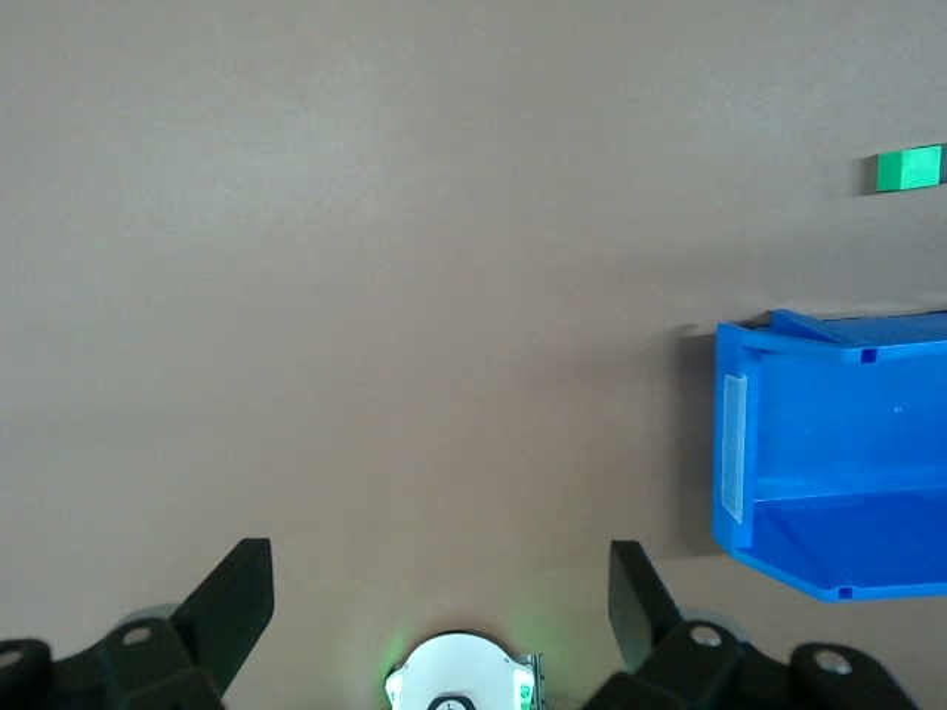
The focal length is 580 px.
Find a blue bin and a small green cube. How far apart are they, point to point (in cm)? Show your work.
Blue bin: at (830, 432), depth: about 62.8 cm
Small green cube: at (912, 169), depth: about 53.2 cm
Difference across the image: about 25.9 cm
Depth difference = 62.8 - 53.2 = 9.6 cm
Distance = sqrt(difference across the image^2 + depth difference^2) = sqrt(25.9^2 + 9.6^2) = 27.6 cm
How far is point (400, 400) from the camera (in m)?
0.63
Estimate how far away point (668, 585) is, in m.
0.68
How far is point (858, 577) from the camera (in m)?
0.54
